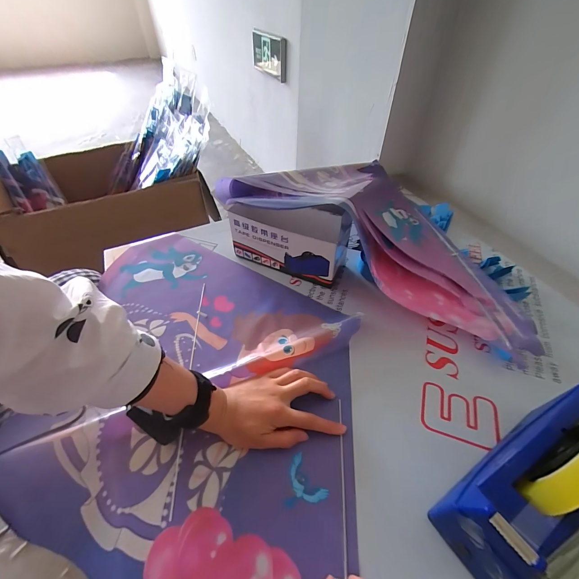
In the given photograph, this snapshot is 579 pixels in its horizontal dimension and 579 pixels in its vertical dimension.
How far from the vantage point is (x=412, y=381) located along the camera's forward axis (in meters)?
0.417

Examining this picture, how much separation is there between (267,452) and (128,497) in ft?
0.521

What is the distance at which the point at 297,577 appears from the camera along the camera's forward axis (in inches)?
10.71

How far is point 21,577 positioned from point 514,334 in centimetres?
106.0

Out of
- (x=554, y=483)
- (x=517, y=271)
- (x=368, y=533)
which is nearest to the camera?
(x=554, y=483)

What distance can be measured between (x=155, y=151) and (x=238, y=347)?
96.2cm

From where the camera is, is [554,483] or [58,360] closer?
[58,360]

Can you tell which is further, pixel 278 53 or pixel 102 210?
pixel 278 53

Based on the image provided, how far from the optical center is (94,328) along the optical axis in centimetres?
22.6

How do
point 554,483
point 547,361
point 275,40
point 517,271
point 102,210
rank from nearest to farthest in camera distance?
point 554,483
point 547,361
point 517,271
point 102,210
point 275,40

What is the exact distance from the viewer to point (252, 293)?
1.738ft

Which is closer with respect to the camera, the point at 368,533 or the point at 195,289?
the point at 368,533

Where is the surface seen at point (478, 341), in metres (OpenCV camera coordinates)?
(0.291, 0.082, 0.459)

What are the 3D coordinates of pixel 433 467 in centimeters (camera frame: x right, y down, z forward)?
(16.5, 20.6, 33.7)

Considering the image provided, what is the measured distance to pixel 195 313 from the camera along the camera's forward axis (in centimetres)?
49.6

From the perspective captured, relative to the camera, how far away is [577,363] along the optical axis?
444 mm

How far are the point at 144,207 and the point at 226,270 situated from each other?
0.570 m

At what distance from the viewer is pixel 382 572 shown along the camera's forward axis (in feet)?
0.929

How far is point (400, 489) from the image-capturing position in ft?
1.060

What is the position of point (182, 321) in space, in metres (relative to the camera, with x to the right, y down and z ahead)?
(-0.181, 0.054, 0.486)

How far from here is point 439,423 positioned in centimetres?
37.7

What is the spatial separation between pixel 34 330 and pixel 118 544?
252 millimetres

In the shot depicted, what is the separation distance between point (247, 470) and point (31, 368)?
0.805 feet
